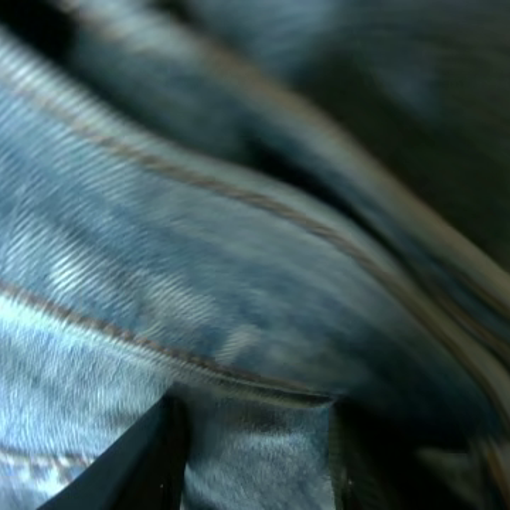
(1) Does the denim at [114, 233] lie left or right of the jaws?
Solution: left
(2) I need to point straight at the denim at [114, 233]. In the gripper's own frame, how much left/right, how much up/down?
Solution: left: 2.6 cm, then up: 4.0 cm
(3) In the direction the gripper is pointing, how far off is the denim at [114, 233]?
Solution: 0.6 cm
